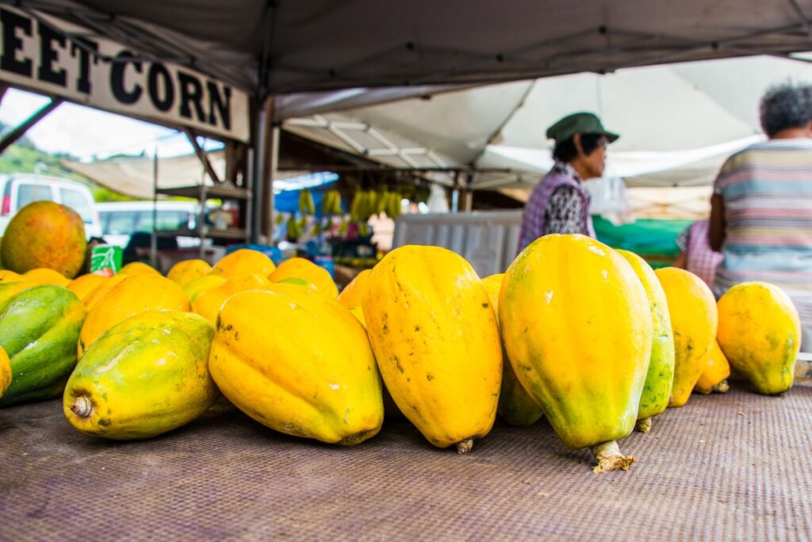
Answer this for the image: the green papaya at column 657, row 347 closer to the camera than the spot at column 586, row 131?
Yes.

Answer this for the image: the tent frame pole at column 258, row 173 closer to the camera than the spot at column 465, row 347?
No.

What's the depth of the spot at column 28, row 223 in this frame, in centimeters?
About 141.3 cm.

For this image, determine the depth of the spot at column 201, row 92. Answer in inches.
About 117.2 in.

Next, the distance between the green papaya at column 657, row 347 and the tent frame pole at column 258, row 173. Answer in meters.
About 2.612 m.

